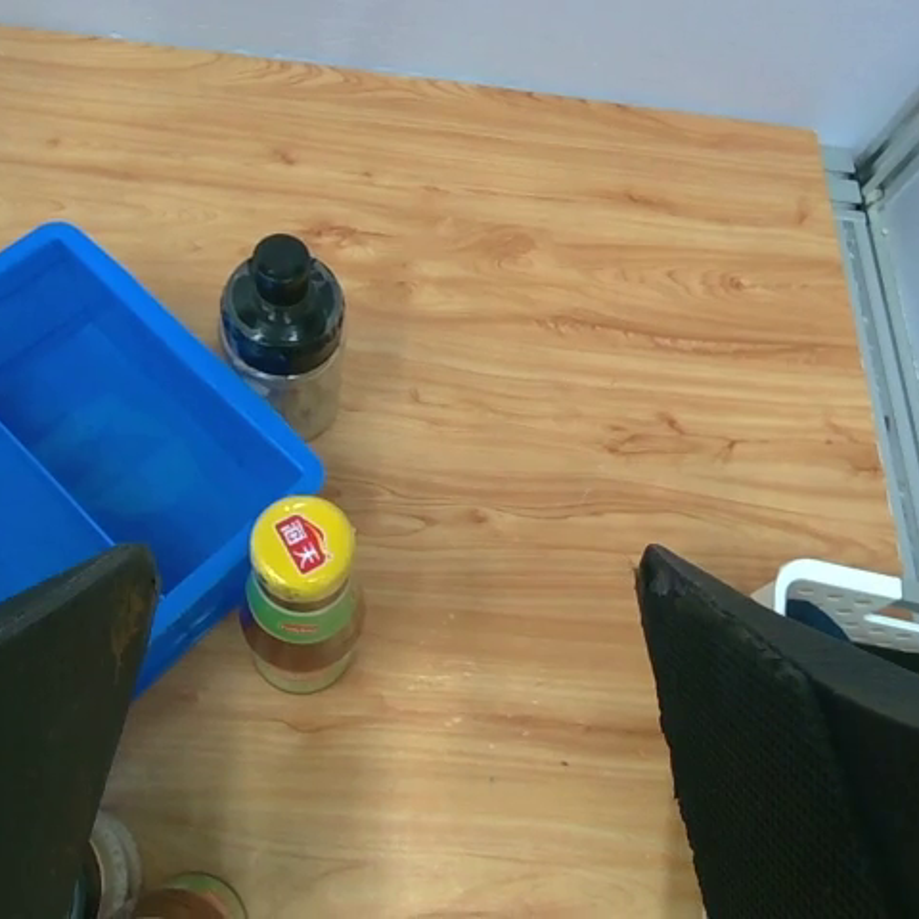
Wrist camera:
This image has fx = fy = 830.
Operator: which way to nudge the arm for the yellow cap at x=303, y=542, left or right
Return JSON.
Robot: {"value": "left"}
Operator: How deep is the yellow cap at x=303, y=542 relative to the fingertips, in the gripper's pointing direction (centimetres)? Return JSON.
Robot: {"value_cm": 6.4}
